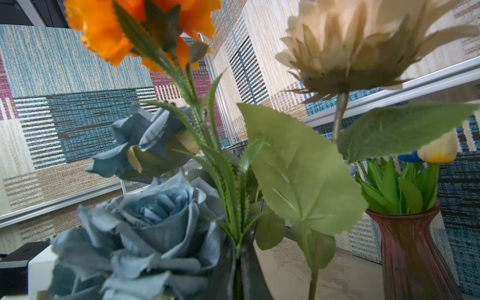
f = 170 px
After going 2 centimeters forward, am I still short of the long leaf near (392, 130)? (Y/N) Y
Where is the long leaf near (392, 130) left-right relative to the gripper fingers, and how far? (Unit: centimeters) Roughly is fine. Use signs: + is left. -9
